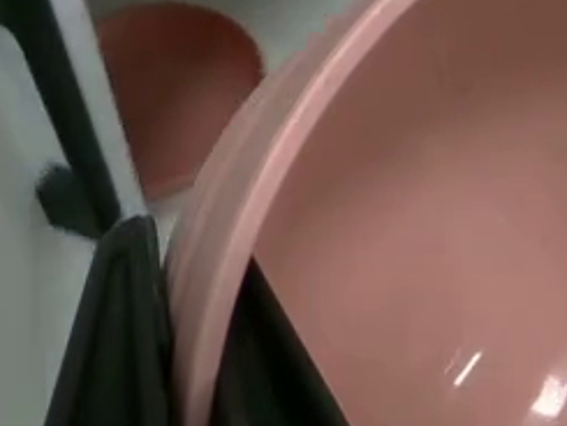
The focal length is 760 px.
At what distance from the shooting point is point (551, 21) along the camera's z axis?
0.508 ft

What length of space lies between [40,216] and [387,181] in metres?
0.103

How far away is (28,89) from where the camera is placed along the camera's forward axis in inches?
7.63

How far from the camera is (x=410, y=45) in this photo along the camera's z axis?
0.476 feet

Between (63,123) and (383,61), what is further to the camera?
(63,123)

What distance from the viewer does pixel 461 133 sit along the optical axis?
16.9 centimetres

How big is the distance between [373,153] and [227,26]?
0.376m

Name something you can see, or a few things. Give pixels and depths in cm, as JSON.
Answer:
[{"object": "bowl", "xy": [491, 306], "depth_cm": 18.4}]

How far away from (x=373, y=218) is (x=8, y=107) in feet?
0.309

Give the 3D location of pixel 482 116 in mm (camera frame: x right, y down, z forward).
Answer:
(39, -19, 169)

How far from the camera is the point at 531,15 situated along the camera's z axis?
0.152 m

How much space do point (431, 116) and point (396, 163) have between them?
11 mm

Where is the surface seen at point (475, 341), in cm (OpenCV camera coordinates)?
(4.3, 3.0, 18.4)

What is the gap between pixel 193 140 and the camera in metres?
0.470

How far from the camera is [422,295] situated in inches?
6.97

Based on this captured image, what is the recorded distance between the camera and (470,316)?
7.20 inches

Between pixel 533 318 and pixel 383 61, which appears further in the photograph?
pixel 533 318
